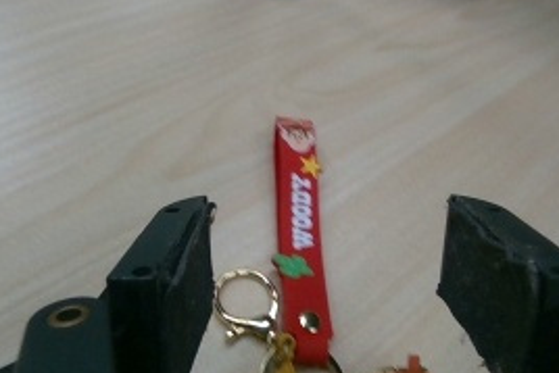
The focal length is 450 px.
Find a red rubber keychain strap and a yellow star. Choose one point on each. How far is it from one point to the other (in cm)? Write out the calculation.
Red rubber keychain strap: at (297, 261), depth: about 16.7 cm
Yellow star: at (311, 167), depth: about 19.1 cm
Offset across the image: about 3.7 cm
Depth offset = 19.1 - 16.7 = 2.4 cm
Total distance = sqrt(offset across the image^2 + depth offset^2) = sqrt(3.7^2 + 2.4^2) = 4.4 cm
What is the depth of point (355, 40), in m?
0.279
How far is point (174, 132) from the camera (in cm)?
20.7
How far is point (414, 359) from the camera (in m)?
0.133
